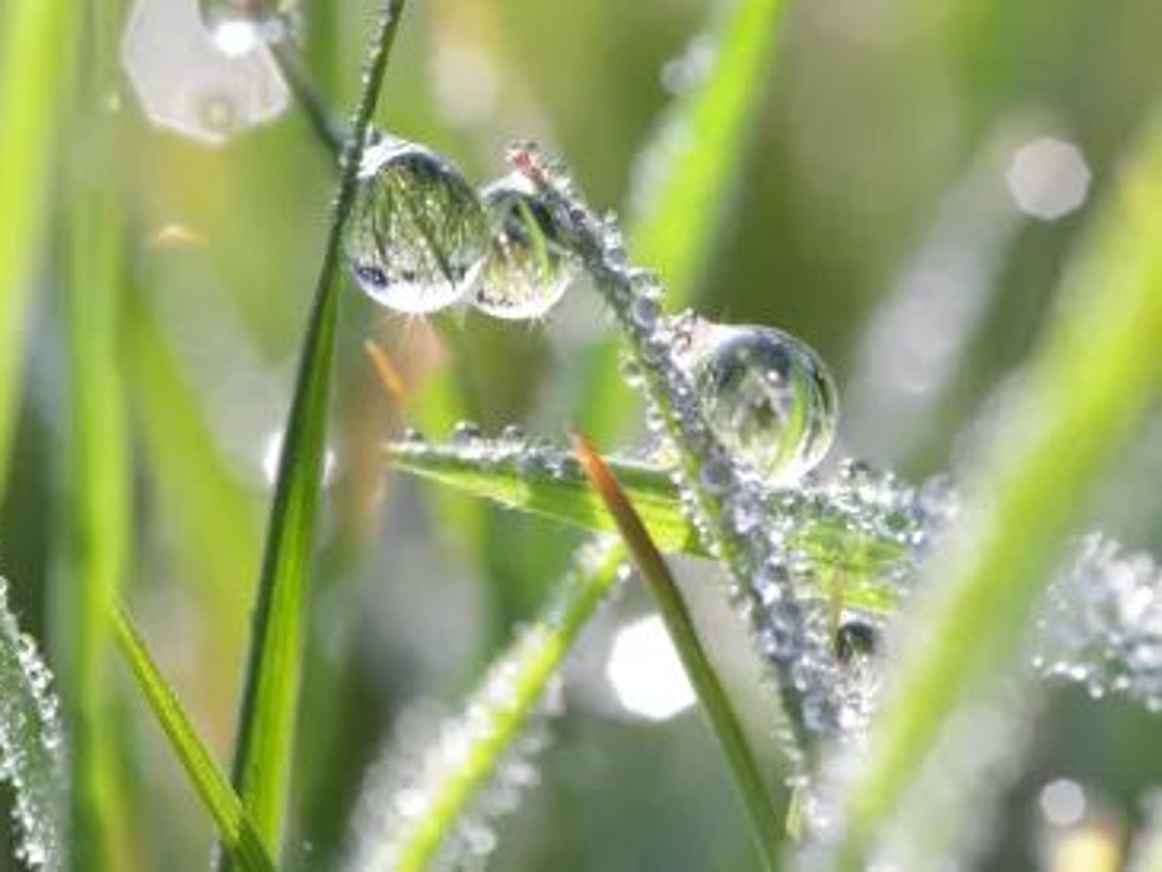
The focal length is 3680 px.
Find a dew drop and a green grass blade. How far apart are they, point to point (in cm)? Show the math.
Dew drop: at (415, 230), depth ≈ 8.5 cm
Green grass blade: at (654, 507), depth ≈ 8.6 cm
Difference in the image plane ≈ 0.8 cm
Depth difference = 8.6 - 8.5 = 0.1 cm
Straight-line distance = sqrt(difference in the image plane^2 + depth difference^2) = sqrt(0.8^2 + 0.1^2) = 0.8 cm
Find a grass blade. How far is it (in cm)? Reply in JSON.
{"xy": [297, 501], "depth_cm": 8.2}
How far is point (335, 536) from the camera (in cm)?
10.8
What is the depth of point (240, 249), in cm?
12.5
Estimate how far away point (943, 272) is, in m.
0.120
